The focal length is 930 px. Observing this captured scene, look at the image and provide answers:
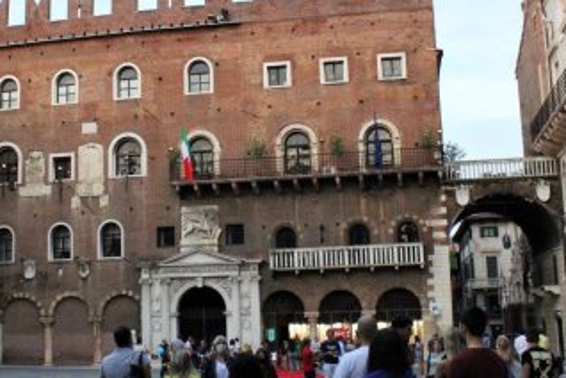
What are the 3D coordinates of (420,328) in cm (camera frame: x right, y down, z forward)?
(448, 456, 3098)

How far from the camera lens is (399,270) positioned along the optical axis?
31.4 m

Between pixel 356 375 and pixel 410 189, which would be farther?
pixel 410 189

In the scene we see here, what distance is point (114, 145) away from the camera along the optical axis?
33.9 meters

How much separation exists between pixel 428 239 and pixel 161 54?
1176 cm

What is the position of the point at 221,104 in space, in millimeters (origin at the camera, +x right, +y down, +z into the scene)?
(-2244, -3081, 33619)

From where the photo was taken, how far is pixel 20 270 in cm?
3384

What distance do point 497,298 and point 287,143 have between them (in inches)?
1624

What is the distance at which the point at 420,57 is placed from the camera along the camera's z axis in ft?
108

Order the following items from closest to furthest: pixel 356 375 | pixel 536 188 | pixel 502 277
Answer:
pixel 356 375, pixel 536 188, pixel 502 277

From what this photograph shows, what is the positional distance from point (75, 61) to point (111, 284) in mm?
8531

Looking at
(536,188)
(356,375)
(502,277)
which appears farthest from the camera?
(502,277)

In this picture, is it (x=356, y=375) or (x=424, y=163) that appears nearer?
(x=356, y=375)

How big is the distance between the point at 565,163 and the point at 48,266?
1817cm

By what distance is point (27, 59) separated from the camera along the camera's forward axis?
34.9 metres

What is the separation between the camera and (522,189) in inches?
1224

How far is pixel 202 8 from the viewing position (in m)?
34.2

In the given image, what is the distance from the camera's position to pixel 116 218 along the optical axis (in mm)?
33356

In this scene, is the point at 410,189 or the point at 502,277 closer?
the point at 410,189

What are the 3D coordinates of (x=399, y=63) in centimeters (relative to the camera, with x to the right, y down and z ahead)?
(410, -444, 3305)

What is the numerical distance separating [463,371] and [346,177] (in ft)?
86.2

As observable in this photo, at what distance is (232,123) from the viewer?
110ft

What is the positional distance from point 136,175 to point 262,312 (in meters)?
6.84
